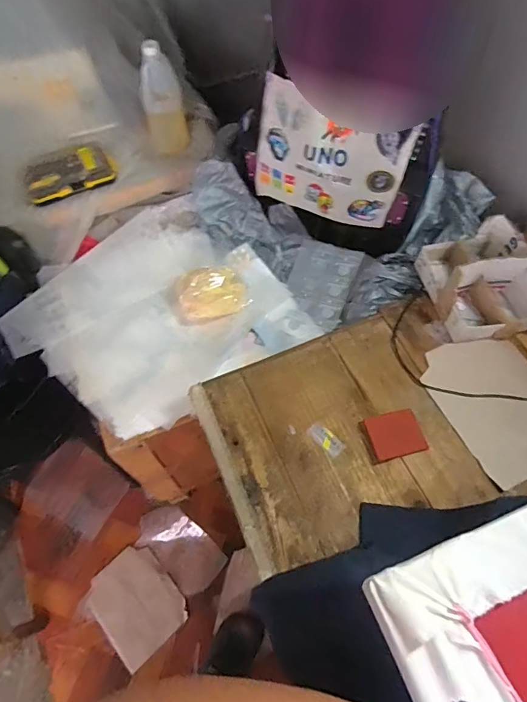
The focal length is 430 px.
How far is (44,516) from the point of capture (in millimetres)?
1343

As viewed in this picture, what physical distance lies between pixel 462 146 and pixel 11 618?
66.67 inches

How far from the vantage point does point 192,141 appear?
3.449 ft

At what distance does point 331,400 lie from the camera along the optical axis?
786 millimetres

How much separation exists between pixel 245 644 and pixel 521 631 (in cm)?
86.8

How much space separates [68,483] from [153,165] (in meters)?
1.010

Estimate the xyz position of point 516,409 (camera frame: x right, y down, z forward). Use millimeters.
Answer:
(447, 104, 776)

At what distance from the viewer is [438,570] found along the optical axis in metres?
0.506

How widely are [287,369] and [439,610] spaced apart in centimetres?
45.7

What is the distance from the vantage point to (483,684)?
45.1 cm

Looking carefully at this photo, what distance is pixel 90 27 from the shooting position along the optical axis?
0.892 meters

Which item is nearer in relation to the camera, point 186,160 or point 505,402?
point 505,402

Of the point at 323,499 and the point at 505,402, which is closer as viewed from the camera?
the point at 323,499

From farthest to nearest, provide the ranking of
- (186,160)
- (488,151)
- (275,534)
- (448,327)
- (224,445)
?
(186,160) > (488,151) > (448,327) > (224,445) > (275,534)

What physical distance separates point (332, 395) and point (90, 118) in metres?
0.822

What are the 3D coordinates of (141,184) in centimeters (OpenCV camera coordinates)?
(-29.4, -40.2, 103.7)

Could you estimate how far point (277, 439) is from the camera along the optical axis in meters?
0.762

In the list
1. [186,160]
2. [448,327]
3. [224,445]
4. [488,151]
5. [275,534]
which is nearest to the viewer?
[275,534]

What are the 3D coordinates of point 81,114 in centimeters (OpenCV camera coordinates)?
(-41.0, -53.4, 96.7)

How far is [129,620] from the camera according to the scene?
4.074 feet

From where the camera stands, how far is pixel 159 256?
99.9 cm

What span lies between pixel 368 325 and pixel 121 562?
1036mm

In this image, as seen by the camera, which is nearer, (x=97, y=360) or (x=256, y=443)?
(x=256, y=443)
